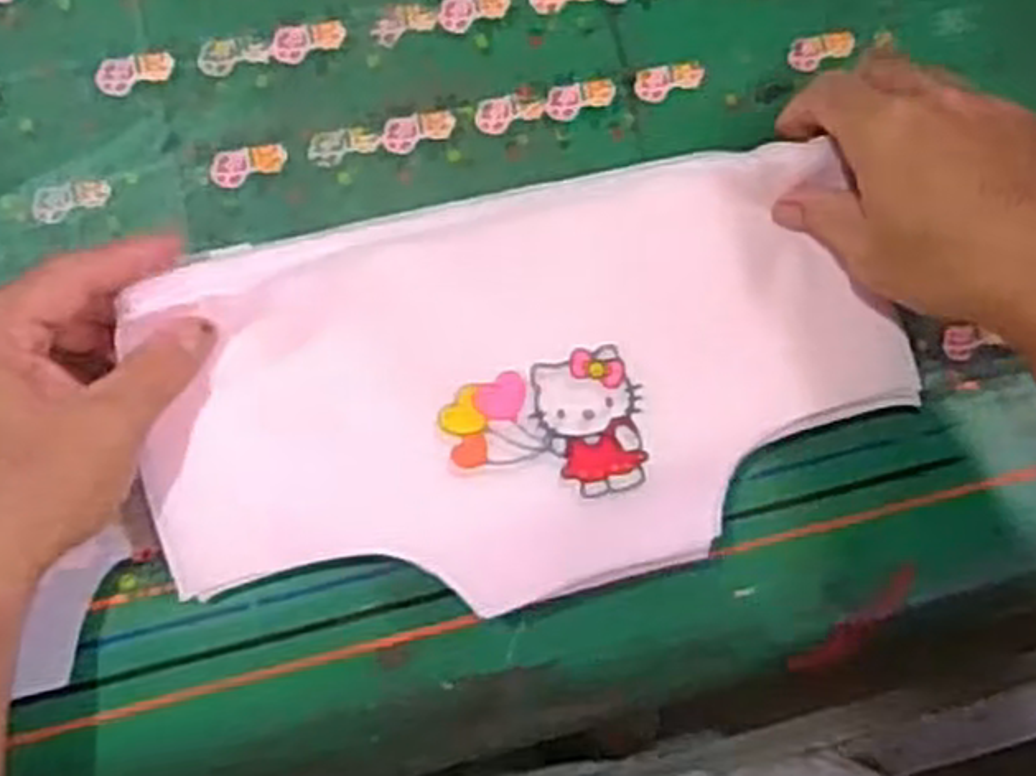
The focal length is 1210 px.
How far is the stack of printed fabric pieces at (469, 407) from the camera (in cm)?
51.9
